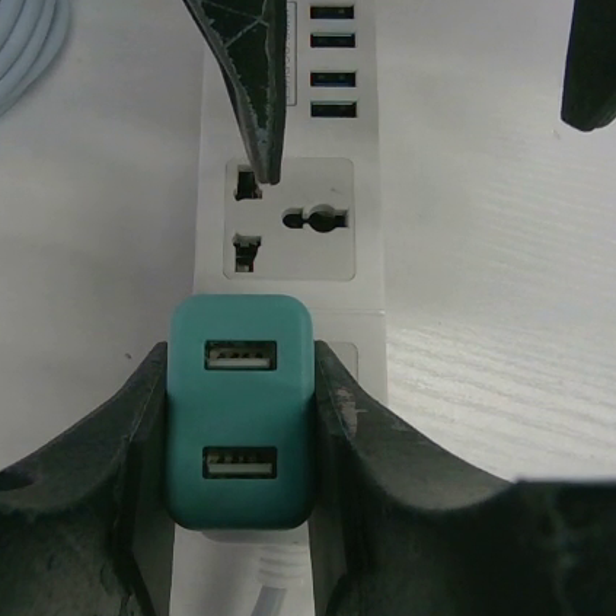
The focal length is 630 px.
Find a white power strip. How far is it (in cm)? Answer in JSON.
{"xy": [287, 236], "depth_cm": 16.2}
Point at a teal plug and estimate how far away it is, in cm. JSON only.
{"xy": [241, 369], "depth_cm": 10.9}
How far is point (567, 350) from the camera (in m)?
0.19
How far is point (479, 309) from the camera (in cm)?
19.7
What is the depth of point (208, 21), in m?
0.10
